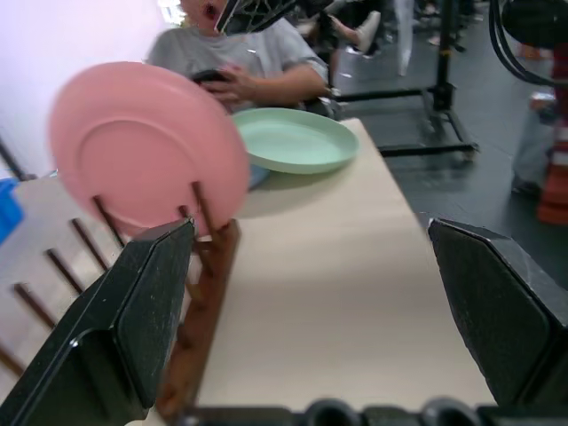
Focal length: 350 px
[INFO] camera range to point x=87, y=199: 35.0 centimeters
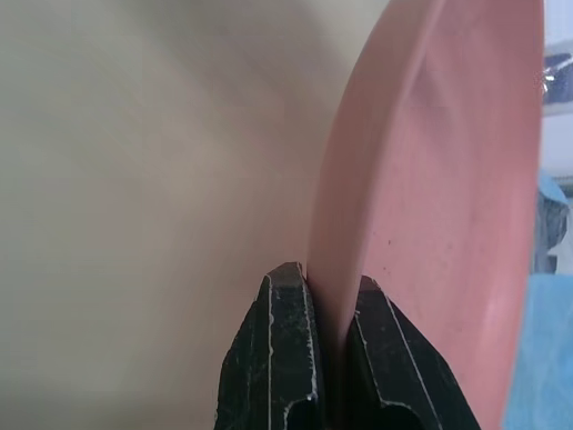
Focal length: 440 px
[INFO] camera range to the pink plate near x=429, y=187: 16.2 centimeters
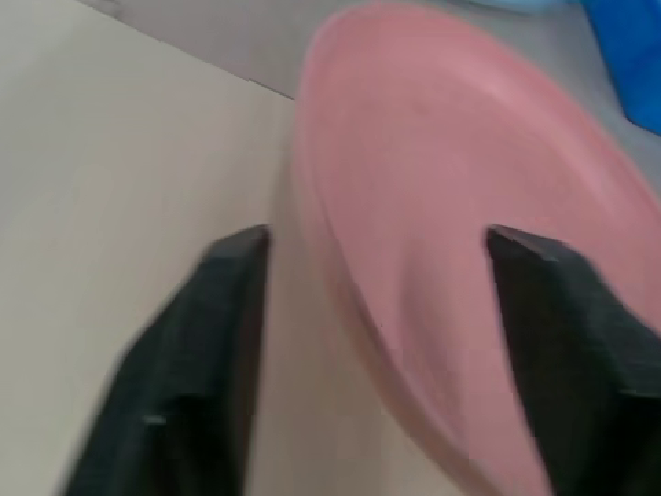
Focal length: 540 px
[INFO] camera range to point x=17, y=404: 14.2 centimeters
